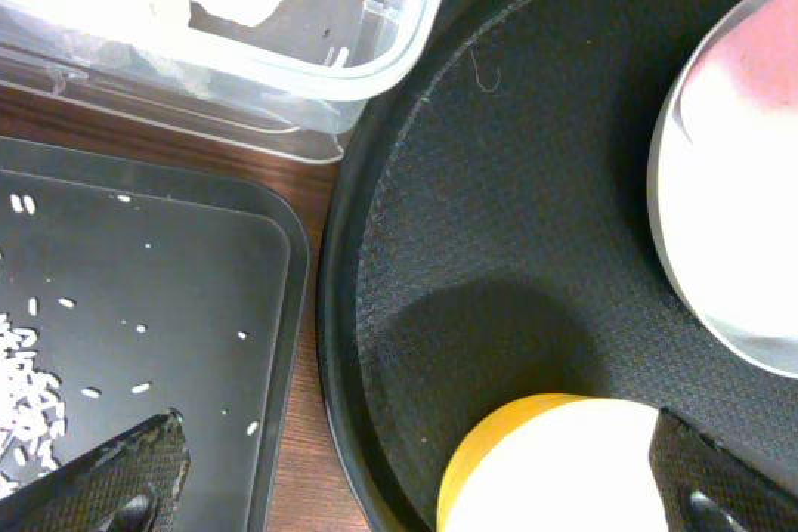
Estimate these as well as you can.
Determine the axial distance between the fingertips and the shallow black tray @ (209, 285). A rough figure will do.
Approx. 10 cm.
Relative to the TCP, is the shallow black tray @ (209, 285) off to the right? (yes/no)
No
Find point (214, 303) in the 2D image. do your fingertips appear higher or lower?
Lower.
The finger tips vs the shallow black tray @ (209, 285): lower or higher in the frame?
Lower.
